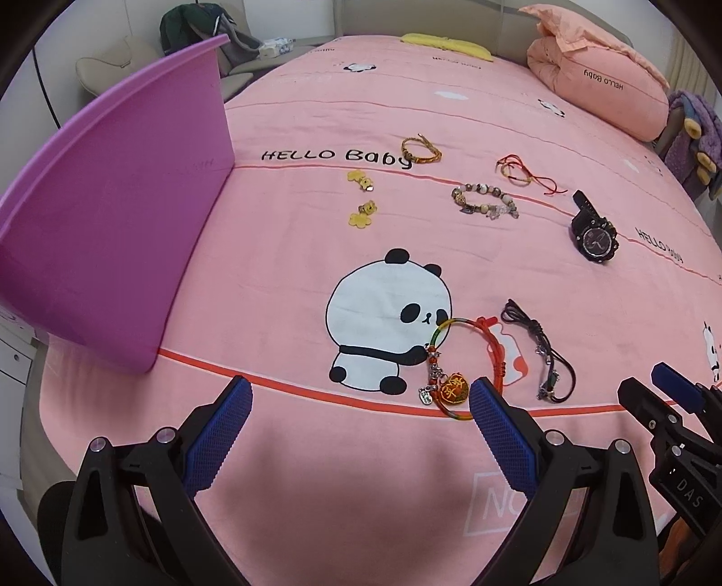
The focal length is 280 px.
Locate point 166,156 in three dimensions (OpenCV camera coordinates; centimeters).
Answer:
(-16.0, -11.9, 16.1)

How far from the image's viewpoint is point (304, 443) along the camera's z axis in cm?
15.9

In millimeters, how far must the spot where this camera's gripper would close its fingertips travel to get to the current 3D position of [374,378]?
54

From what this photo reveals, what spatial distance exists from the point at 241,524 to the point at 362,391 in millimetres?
132

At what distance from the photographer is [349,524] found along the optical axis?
0.432ft

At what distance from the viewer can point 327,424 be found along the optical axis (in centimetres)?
16.5

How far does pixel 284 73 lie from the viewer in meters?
0.577

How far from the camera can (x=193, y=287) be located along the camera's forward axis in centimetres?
21.8

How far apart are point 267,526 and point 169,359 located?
5.87 inches

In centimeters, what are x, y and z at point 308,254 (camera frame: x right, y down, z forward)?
(-4.5, -4.1, 23.3)

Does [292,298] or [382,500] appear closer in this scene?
[382,500]

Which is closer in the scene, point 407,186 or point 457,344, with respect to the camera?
point 457,344

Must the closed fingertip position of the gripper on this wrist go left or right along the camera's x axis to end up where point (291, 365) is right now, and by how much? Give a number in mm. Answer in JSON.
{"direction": "left", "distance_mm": 49}

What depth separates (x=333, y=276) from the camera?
0.221 meters

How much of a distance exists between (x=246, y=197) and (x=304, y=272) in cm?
13.6

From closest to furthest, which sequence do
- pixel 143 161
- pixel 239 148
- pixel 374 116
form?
1. pixel 143 161
2. pixel 239 148
3. pixel 374 116

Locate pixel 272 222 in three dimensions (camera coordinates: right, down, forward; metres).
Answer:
(-0.087, -0.078, 0.254)

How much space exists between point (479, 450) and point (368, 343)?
0.356 feet

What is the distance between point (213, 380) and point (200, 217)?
0.171 m

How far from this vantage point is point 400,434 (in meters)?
0.162

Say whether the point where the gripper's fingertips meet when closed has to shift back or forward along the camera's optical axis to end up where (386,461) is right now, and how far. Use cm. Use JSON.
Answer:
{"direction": "forward", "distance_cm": 2.2}

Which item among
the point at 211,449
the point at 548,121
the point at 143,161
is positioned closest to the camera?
the point at 211,449

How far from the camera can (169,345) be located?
19.1 centimetres

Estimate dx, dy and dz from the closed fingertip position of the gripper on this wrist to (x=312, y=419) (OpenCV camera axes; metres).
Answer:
(-0.032, 0.042, 0.036)

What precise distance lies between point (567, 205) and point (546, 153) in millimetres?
161

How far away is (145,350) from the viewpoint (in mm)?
171

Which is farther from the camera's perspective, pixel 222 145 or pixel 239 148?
pixel 239 148
